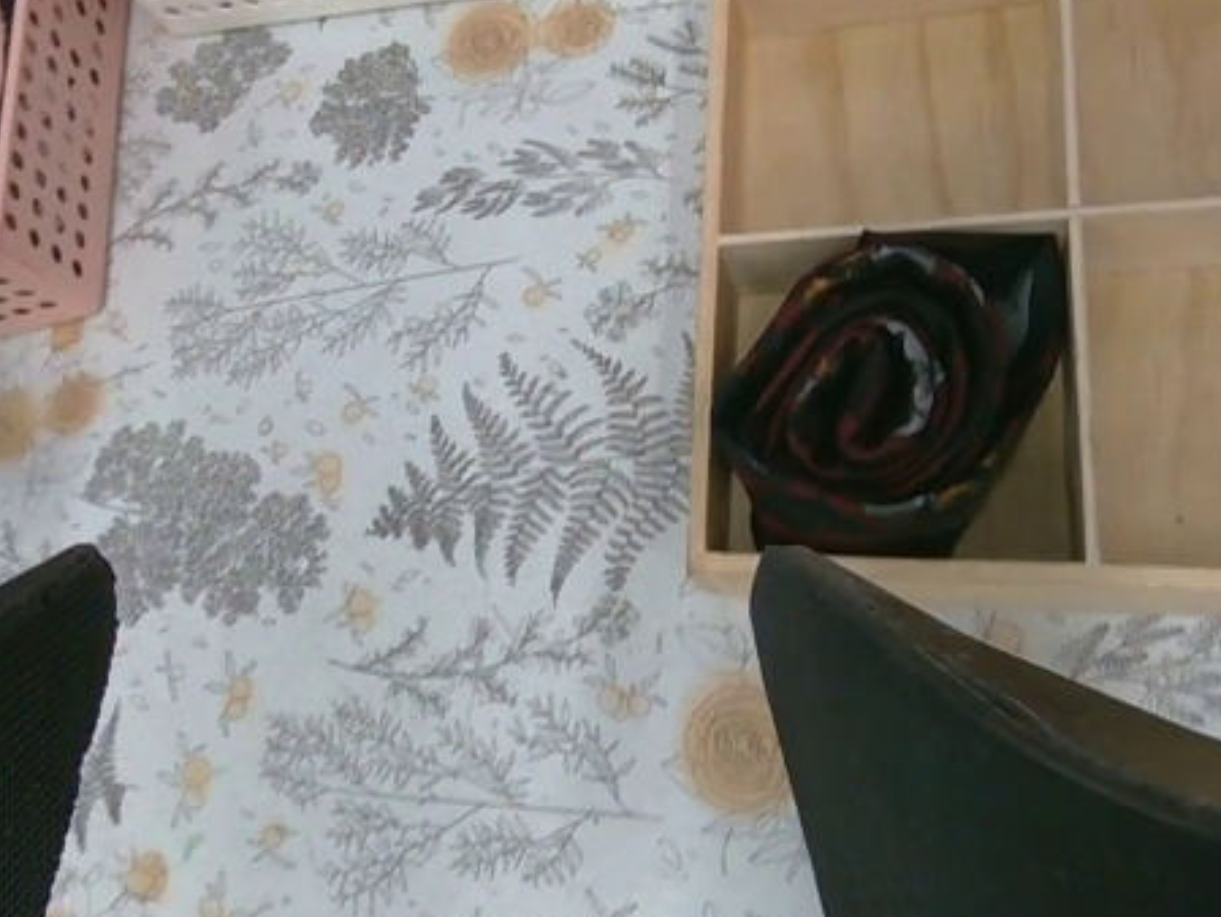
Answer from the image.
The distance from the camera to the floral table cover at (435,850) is 0.420 m.
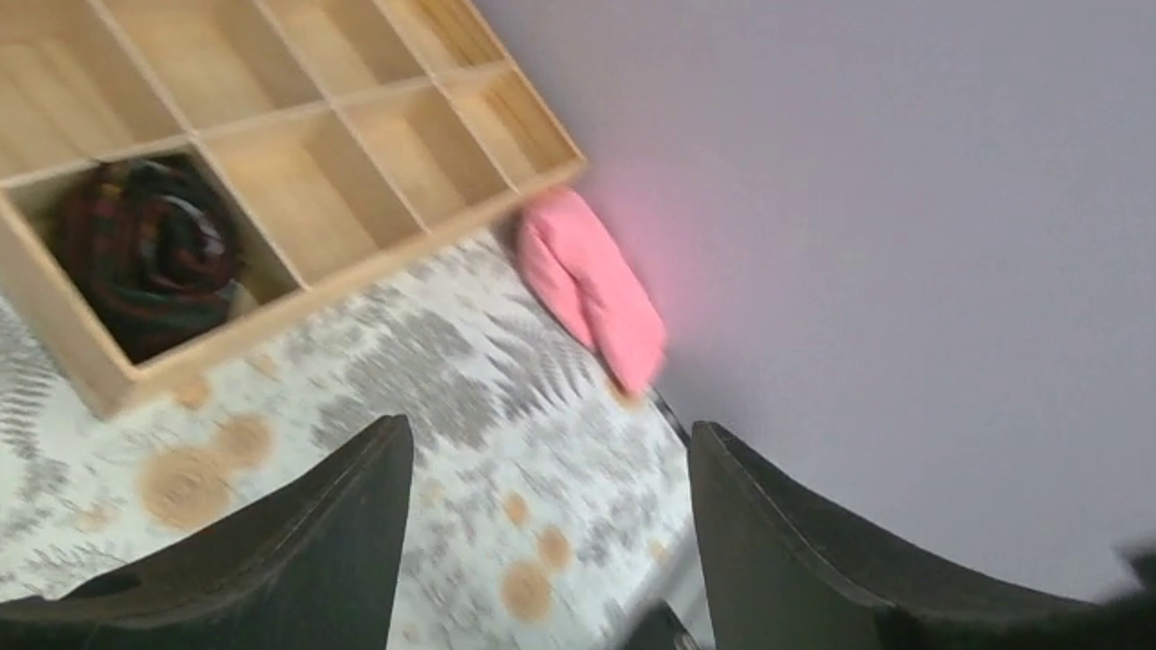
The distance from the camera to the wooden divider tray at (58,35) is 0.458 m.
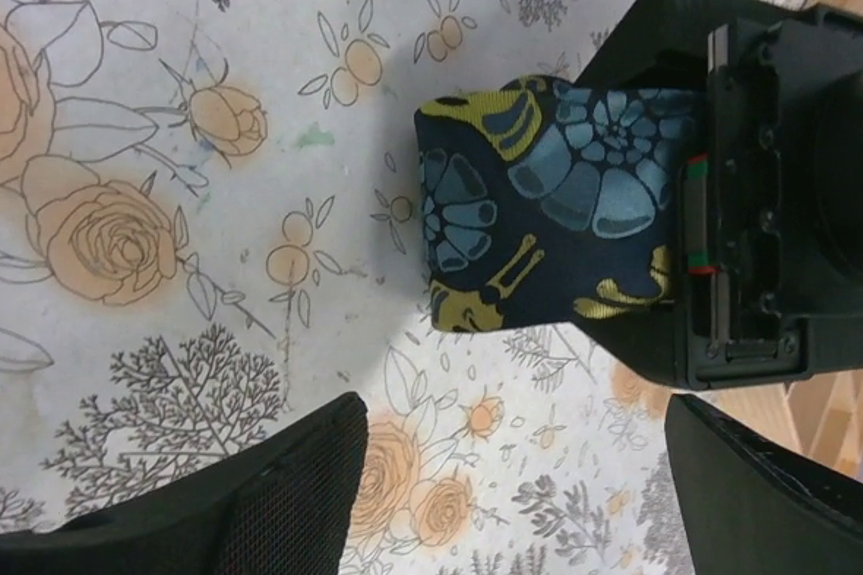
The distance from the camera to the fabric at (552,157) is 0.157 m.
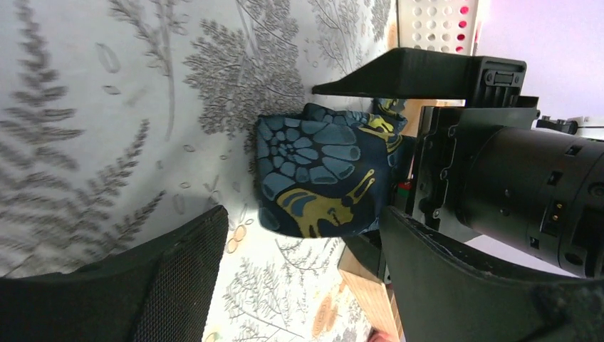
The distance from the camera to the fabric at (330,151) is 0.147 m.
